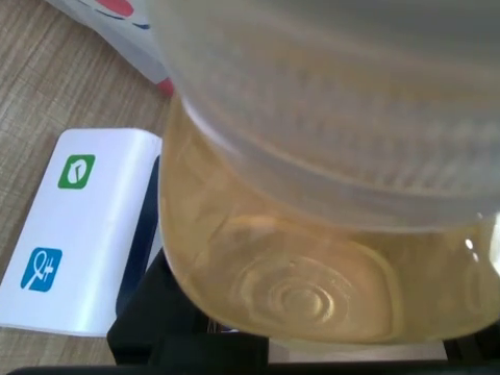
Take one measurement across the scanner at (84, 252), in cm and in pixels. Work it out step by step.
Real size ≈ 9.1 cm
Endpoints: (54, 332), (133, 128)
Size in pixels = sqrt((133 - 54)^2 + (332 - 128)^2) = 219 px
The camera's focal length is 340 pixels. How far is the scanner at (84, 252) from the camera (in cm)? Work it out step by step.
Distance = focal length * real size / size in pixels = 340 * 9.1 / 219 = 14.1 cm
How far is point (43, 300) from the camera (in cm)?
13.5
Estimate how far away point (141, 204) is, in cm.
15.3
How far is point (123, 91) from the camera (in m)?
0.213
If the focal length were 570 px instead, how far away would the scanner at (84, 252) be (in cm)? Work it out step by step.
Distance = focal length * real size / size in pixels = 570 * 9.1 / 219 = 23.7 cm
